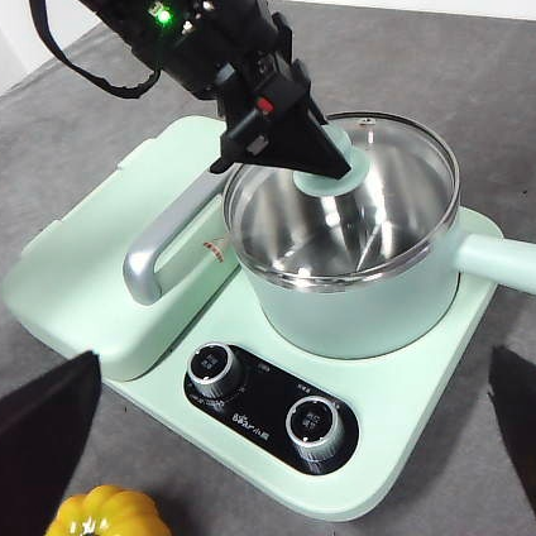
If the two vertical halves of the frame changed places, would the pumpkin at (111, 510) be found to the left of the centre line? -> no
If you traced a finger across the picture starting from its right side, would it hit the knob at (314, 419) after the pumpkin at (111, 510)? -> no
